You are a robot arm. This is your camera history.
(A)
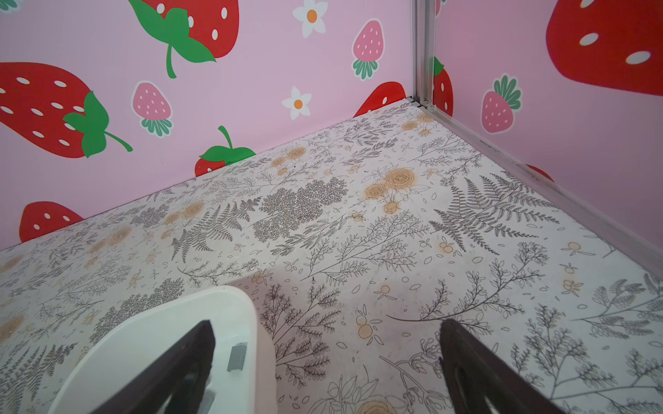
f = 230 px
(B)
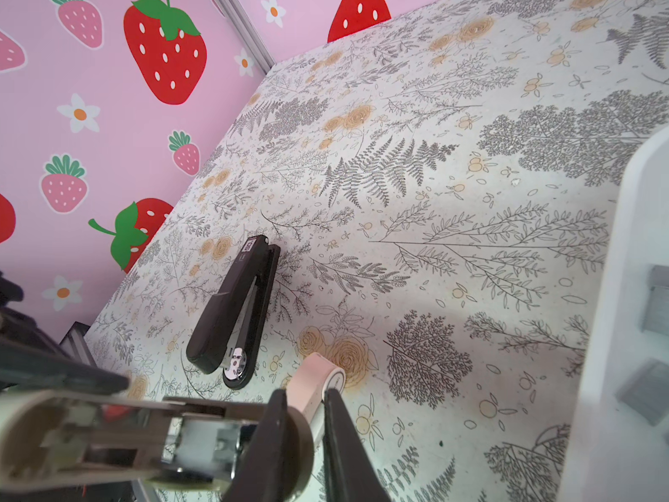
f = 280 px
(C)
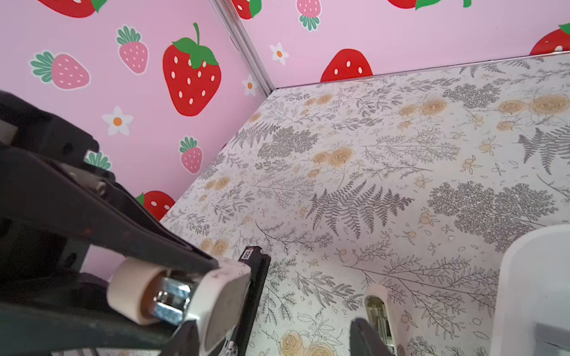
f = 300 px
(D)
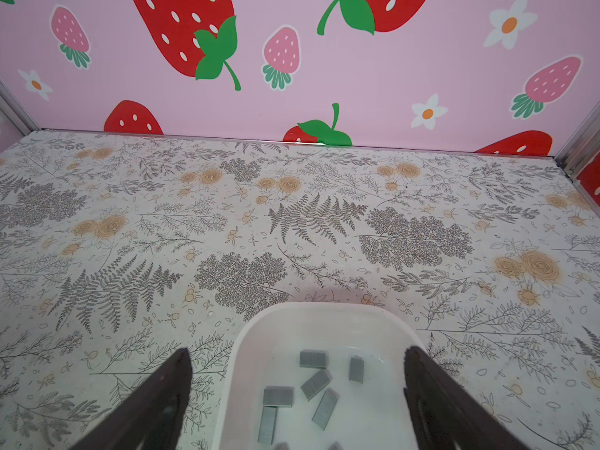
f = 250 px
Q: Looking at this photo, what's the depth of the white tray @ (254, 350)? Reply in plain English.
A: The depth of the white tray @ (254, 350) is 23.8 centimetres.
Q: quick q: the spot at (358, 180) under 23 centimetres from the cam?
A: no
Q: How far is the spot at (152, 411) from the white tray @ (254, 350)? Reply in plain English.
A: The spot at (152, 411) and the white tray @ (254, 350) are 17.8 centimetres apart.
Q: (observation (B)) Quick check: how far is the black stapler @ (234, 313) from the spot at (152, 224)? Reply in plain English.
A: The Euclidean distance from the black stapler @ (234, 313) to the spot at (152, 224) measures 46.5 centimetres.
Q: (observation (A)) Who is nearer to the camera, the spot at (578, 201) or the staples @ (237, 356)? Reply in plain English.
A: Of the staples @ (237, 356) and the spot at (578, 201), the one nearer the lens is the staples @ (237, 356).
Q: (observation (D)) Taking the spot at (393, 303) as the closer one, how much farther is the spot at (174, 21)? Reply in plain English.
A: Taking the spot at (393, 303) as the reference, the spot at (174, 21) is farther away by 12.5 centimetres.
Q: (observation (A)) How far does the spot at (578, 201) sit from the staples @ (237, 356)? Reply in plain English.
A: The spot at (578, 201) lies at a distance from the staples @ (237, 356) of about 41.8 centimetres.
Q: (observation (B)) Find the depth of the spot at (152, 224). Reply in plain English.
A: By my estimate, the spot at (152, 224) is 59.5 centimetres from the camera.
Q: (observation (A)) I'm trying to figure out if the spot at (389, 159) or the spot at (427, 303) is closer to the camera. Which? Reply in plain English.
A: Between the spot at (389, 159) and the spot at (427, 303), the lens is nearest to the spot at (427, 303).
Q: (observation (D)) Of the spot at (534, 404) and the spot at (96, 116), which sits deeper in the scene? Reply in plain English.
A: Of the spot at (534, 404) and the spot at (96, 116), the one with the larger depth is the spot at (96, 116).
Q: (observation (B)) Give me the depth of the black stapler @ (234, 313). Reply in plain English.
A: The black stapler @ (234, 313) lies at roughly 26.9 centimetres from the camera.
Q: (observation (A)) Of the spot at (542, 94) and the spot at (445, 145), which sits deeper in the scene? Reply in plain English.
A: Between the spot at (445, 145) and the spot at (542, 94), the one that lies farther from the camera is the spot at (445, 145).
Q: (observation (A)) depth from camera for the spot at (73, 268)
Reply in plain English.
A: Looking through the camera, the spot at (73, 268) is about 40.3 centimetres away.
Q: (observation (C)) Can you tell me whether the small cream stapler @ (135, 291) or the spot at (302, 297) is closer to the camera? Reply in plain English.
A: For the small cream stapler @ (135, 291) versus the spot at (302, 297), closer to the camera is the small cream stapler @ (135, 291).
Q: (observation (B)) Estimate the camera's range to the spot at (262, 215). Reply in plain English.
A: The spot at (262, 215) sits 39.9 centimetres from the camera.
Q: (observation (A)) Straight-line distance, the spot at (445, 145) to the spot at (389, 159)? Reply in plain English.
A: The straight-line distance between the spot at (445, 145) and the spot at (389, 159) is 8.7 centimetres.
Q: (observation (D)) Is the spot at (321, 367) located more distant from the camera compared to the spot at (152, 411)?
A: yes
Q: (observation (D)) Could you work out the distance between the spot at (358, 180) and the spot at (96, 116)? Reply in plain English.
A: In the real scene, the spot at (358, 180) and the spot at (96, 116) are separated by 61.9 centimetres, point to point.
